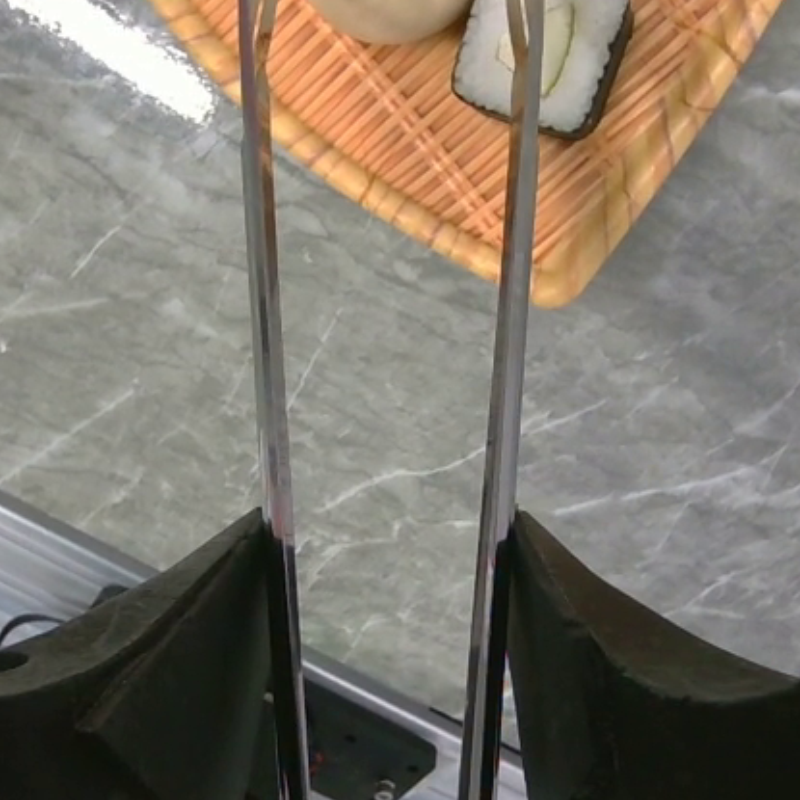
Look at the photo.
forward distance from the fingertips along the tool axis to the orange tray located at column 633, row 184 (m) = 0.12
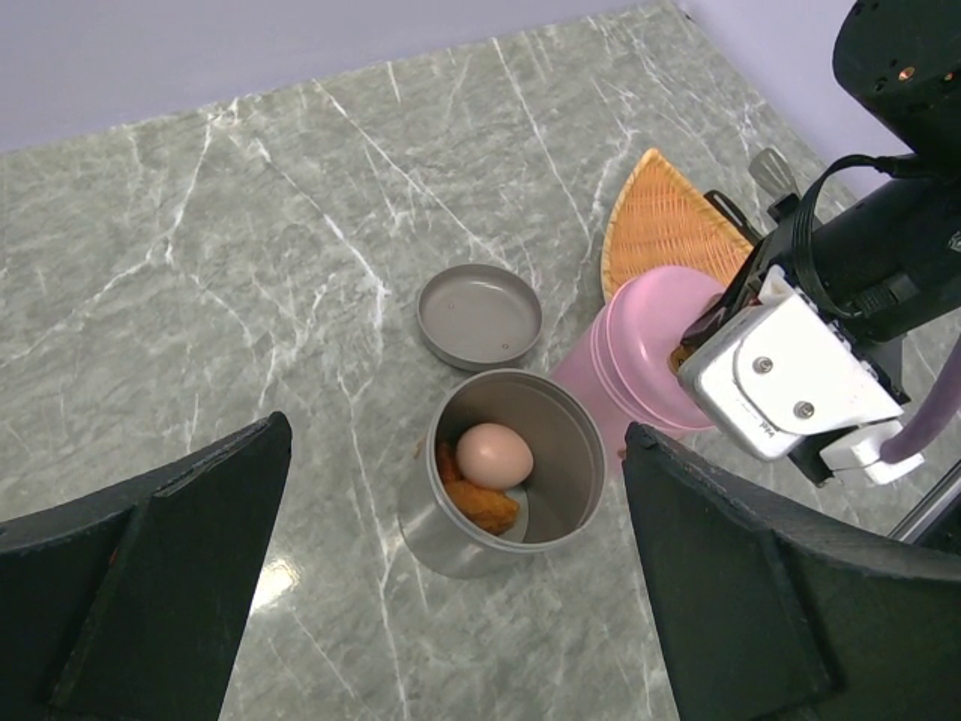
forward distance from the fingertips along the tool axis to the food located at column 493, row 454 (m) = 0.13
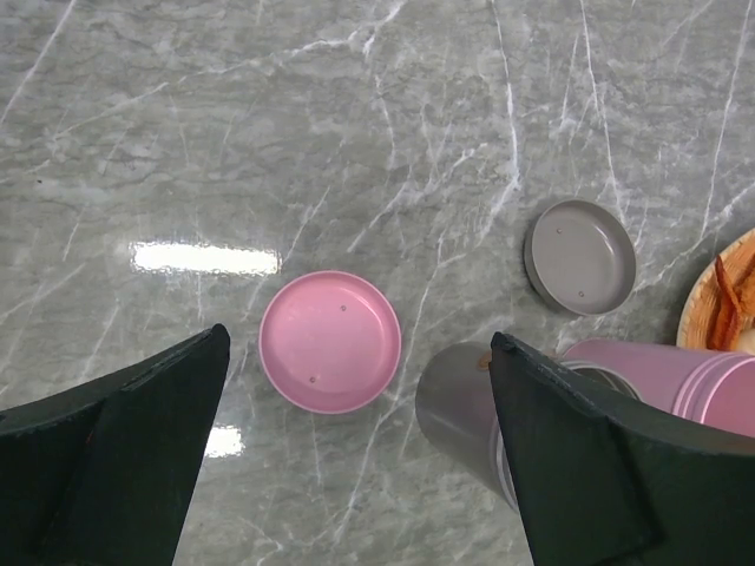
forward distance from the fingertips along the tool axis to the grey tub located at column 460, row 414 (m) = 0.06
